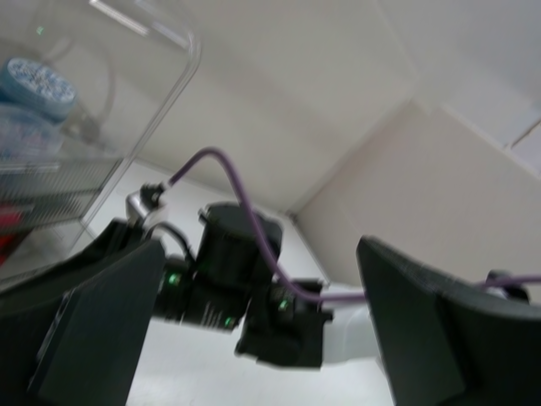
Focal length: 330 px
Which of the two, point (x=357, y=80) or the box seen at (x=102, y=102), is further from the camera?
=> I think point (x=357, y=80).
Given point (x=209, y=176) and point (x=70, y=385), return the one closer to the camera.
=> Point (x=70, y=385), it seems.
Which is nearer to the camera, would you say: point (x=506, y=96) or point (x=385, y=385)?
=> Going with point (x=385, y=385).
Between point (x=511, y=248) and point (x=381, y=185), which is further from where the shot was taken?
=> I think point (x=381, y=185).
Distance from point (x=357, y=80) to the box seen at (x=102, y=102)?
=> My estimate is 59.8 cm.
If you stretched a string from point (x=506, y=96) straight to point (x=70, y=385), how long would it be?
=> Just about 137.5 cm.
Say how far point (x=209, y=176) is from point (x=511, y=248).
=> Roughly 71.6 cm in a straight line.
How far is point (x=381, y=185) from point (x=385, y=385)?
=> Somewhere around 52.1 cm.
